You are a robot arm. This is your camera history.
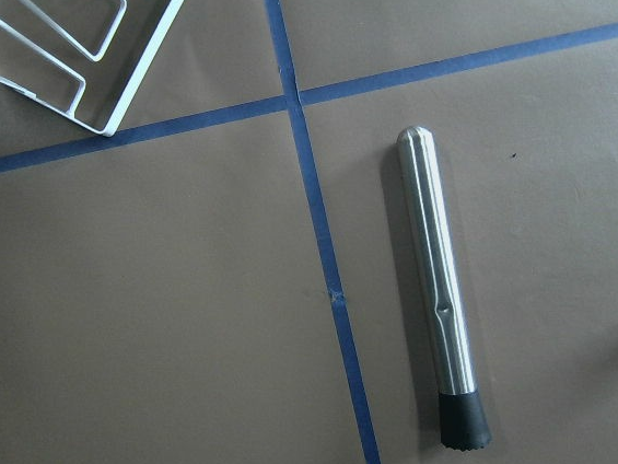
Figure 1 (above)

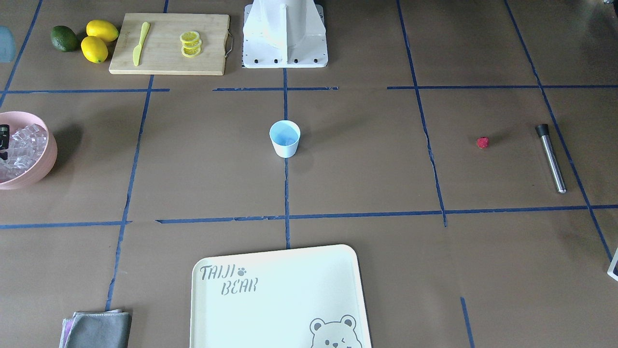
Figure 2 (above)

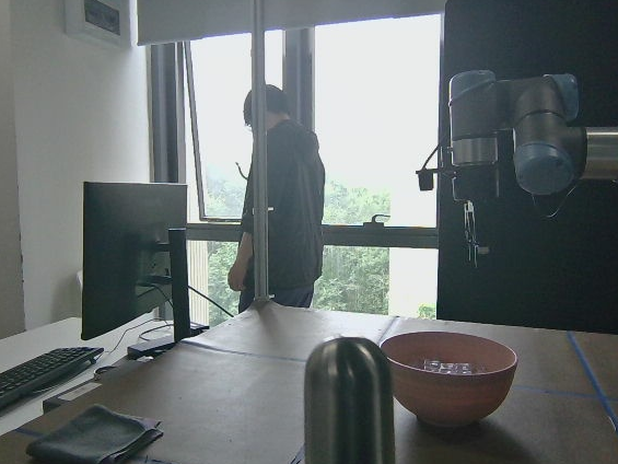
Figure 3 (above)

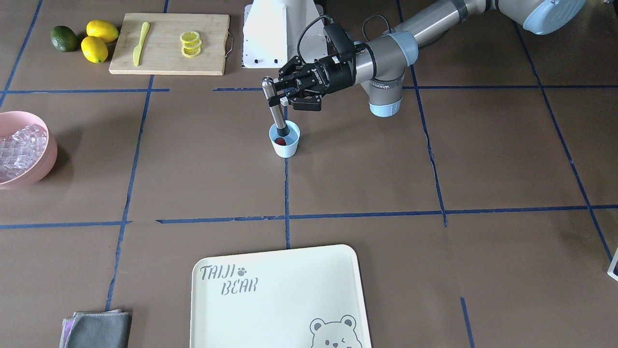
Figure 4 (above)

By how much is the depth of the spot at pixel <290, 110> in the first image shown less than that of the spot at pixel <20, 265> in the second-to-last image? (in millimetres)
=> 1900 mm.
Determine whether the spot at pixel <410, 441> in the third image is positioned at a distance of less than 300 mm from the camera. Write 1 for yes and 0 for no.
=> 0
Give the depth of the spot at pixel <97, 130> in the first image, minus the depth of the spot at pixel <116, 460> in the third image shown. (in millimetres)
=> -277 mm.
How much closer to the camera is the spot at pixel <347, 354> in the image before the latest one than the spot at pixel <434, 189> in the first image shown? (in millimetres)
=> 186 mm.
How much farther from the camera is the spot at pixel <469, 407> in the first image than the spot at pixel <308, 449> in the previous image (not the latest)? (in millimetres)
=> 183 mm.
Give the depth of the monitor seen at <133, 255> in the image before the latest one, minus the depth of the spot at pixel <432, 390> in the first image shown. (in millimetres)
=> 844 mm.
